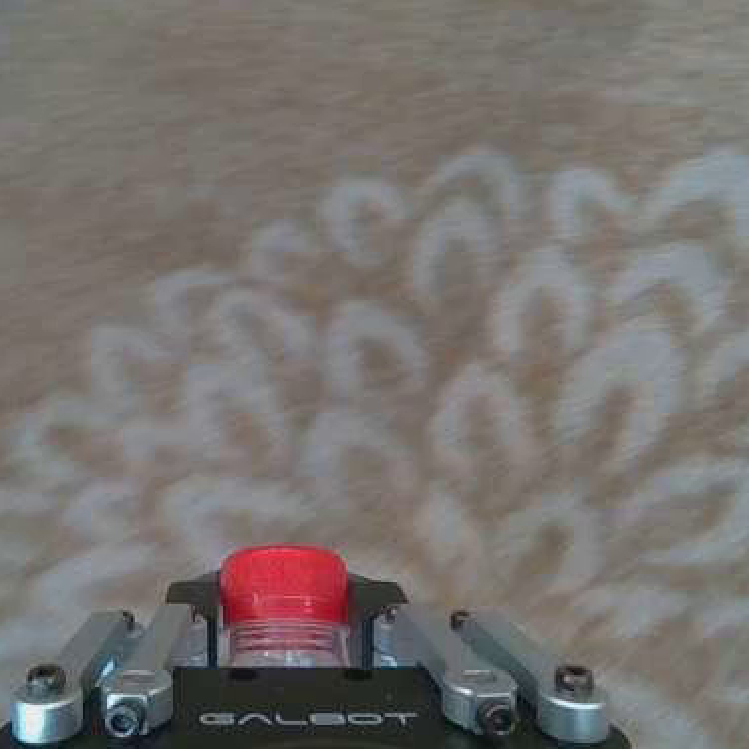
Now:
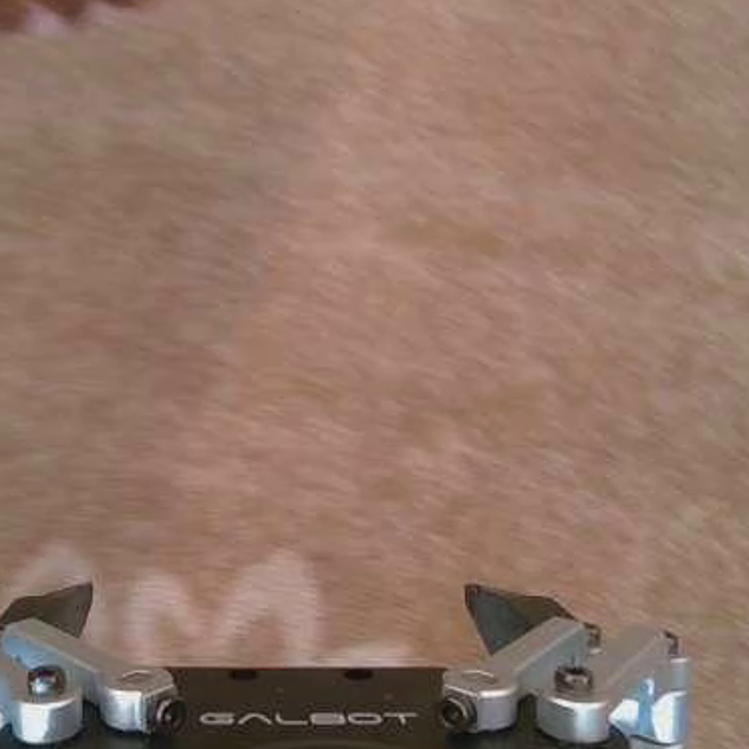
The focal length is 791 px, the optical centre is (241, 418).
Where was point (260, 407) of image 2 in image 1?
[696, 38]
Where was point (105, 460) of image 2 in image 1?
[525, 85]
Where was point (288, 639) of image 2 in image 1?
[732, 216]
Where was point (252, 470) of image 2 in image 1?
[687, 86]
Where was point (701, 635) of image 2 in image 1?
out of view
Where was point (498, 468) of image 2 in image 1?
out of view
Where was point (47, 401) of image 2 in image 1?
[465, 47]
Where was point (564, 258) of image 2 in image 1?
out of view
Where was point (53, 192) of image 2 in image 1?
out of view
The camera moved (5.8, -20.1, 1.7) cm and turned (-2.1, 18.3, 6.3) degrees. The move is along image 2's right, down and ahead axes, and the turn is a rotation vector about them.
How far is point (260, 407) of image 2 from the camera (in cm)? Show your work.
In image 1: (696, 38)
Lens distortion: too large to triangulate
Depth by eye ≈ 38.2 cm
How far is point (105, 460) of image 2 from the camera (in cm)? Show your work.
In image 1: (525, 85)
Lens distortion: small
Without the rotation = (525, 85) rotated by (2.1, -18.3, -6.3) degrees = (226, 54)
Parallax in y = 54 - 460 = -406 px
Pixels from centre = 54 - 418 = -364 px
Depth = (focal length * move down - pixels from centre * move ahead) / parallax = (791 * (-20.1) - (-364) * 1.7) / (-406) = (-15899.1 - (-618.8)) / (-406) = -15280.3 / (-406) = 37.6 cm
